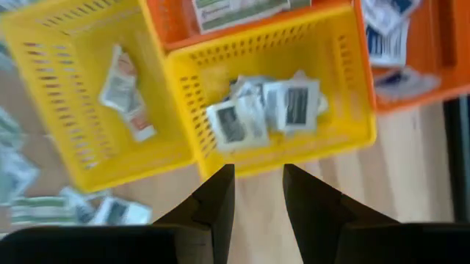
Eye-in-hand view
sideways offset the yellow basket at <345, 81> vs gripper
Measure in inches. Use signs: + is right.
3.2
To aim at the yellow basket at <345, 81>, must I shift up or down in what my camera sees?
up
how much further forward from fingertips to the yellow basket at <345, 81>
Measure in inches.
4.6
